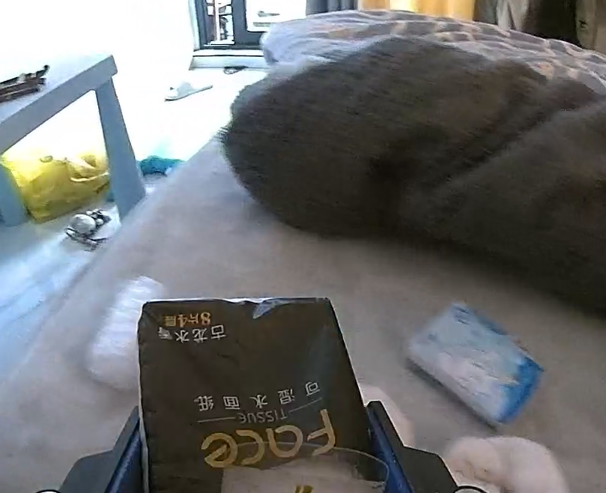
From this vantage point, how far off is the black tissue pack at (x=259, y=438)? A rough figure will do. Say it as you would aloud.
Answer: ten centimetres
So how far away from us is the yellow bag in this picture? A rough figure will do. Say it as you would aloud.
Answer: one hundred eleven centimetres
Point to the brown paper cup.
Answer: can't see any brown paper cup
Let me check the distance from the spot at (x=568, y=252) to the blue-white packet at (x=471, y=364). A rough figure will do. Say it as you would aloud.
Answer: ten centimetres
